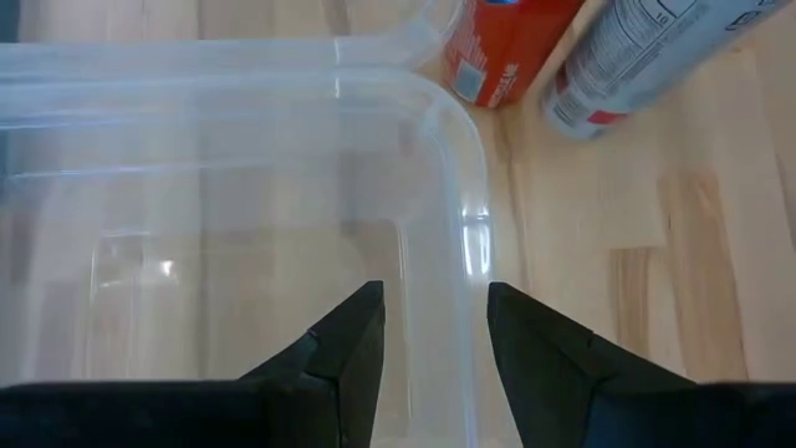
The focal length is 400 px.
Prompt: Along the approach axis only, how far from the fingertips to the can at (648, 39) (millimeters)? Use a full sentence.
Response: Only counting the approach direction, the can at (648, 39) is forward of the fingertip plane by 98 mm.

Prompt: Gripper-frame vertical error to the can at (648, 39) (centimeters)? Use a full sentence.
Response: The up/down offset of the can at (648, 39) from the tool axis, in the tool frame, is 7.4 cm up.

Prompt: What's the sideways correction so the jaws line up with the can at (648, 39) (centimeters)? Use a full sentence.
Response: Seen from the wrist camera, the can at (648, 39) is offset from the fingertips by 9.9 cm to the right.

